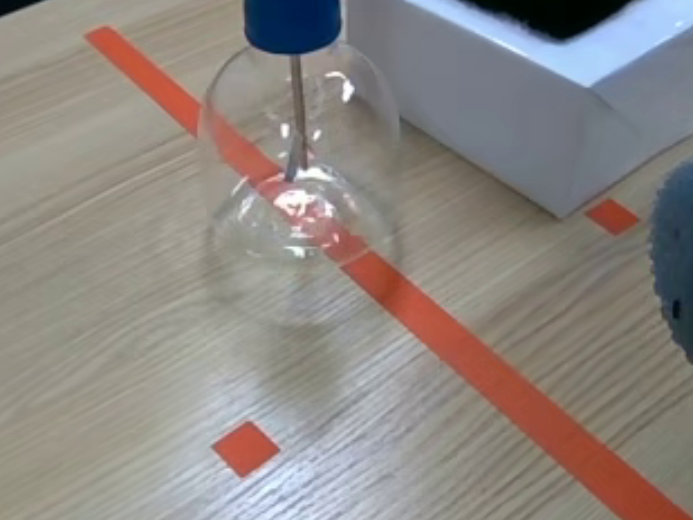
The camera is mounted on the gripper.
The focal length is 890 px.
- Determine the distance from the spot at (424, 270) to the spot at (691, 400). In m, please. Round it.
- approx. 0.12 m
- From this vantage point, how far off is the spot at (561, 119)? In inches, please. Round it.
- approx. 16 in
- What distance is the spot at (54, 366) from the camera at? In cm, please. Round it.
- approx. 38 cm
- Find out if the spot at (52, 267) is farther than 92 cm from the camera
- no
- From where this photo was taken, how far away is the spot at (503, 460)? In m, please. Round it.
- approx. 0.35 m
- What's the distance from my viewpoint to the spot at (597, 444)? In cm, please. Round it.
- approx. 36 cm
